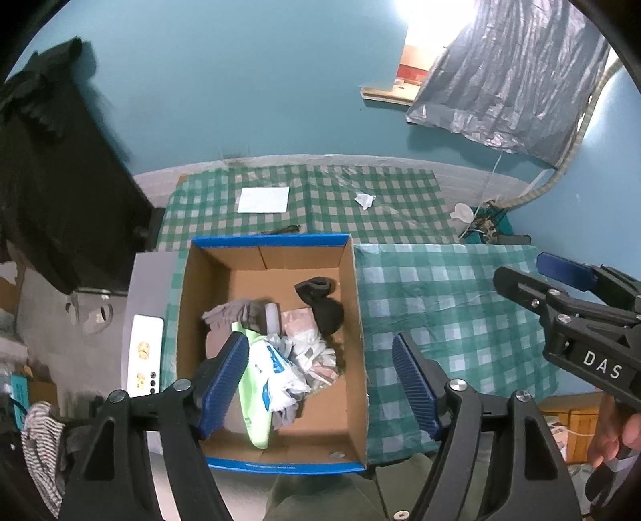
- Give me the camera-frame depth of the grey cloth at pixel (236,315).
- 12.6 inches
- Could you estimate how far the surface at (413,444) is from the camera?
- 12.2 inches
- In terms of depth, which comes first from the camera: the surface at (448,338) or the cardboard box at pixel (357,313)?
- The cardboard box at pixel (357,313)
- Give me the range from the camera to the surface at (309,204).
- 33.6 inches
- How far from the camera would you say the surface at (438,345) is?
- 15.0 inches
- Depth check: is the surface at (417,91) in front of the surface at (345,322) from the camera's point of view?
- No
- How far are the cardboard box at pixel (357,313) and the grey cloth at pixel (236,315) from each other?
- 6.4 inches
